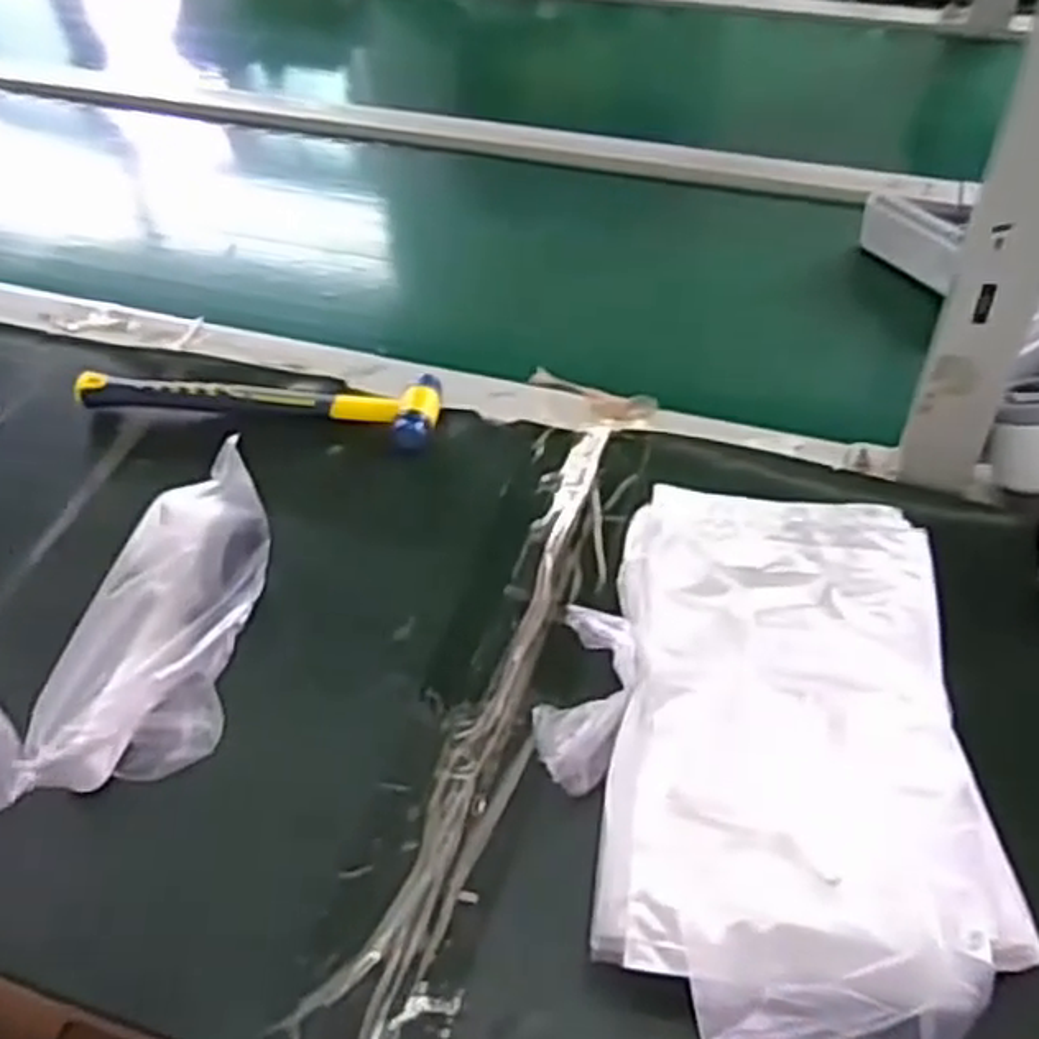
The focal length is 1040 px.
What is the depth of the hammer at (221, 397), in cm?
68.9
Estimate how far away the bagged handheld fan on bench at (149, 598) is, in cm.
54.0
